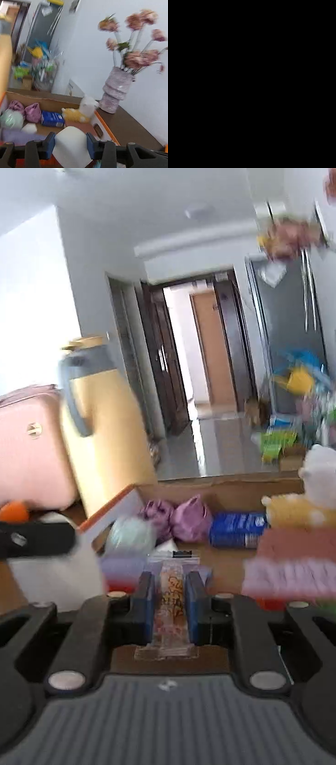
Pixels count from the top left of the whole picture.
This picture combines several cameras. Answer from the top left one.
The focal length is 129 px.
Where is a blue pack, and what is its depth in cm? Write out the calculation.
Pixel: (52, 118)
Endpoints: (41, 117), (64, 121)
Size in the image = sqrt((64 - 41)^2 + (121 - 117)^2) = 23 px
True size: about 7.9 cm
Distance from the camera = focal length * true size / size in the image = 129 * 7.9 / 23 = 44.3 cm
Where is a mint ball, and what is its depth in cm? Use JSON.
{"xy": [11, 119], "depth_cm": 30.5}
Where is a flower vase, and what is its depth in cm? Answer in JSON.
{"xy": [116, 90], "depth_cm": 62.3}
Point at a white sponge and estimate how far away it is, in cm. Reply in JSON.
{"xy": [71, 150], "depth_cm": 12.9}
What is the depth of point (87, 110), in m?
0.439
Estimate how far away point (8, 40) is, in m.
0.344
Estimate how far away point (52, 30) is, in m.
2.627
